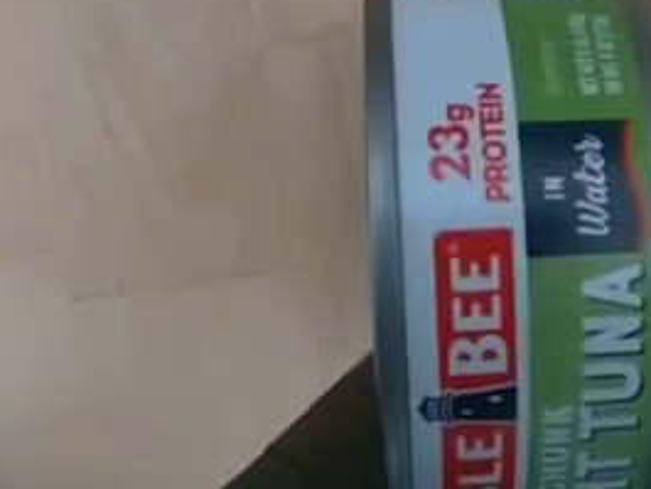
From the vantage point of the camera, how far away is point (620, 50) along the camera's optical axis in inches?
3.00

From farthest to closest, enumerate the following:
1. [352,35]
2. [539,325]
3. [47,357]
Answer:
[47,357], [352,35], [539,325]

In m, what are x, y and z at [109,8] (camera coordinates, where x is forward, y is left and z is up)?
(0.156, 0.039, 0.044)

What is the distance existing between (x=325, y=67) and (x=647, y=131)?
0.09 meters

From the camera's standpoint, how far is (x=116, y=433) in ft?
0.57

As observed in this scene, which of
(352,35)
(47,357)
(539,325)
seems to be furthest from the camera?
(47,357)

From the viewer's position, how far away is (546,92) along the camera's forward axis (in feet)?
0.24

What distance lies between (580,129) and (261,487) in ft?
0.14

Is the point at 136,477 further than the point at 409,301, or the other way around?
the point at 136,477

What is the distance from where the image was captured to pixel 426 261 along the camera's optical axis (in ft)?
0.24

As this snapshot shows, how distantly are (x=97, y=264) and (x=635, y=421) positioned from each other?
120 mm

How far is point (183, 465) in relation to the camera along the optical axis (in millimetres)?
173

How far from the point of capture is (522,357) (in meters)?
0.07

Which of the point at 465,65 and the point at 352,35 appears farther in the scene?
the point at 352,35

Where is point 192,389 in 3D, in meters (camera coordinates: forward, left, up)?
(0.170, 0.026, -0.030)

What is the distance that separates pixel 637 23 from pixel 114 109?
108 mm

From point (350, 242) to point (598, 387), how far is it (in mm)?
90

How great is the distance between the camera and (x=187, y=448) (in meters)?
0.17

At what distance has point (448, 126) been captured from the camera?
74 millimetres

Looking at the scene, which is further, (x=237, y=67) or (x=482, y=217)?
(x=237, y=67)

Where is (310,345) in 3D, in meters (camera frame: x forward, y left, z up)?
(0.164, 0.002, -0.021)

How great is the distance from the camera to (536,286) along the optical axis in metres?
0.07
